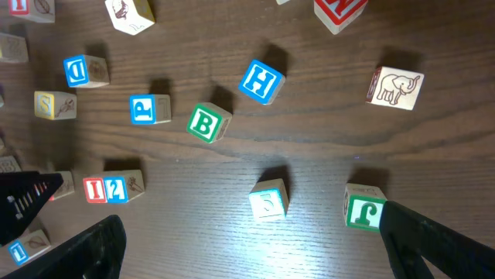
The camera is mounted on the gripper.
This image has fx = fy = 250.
Measured across, the blue-edged cube at [150, 105] comes to four centimetres.
As the crow flies, the elephant block at [396, 84] to the blue-edged cube at [150, 105] is twenty-two centimetres.
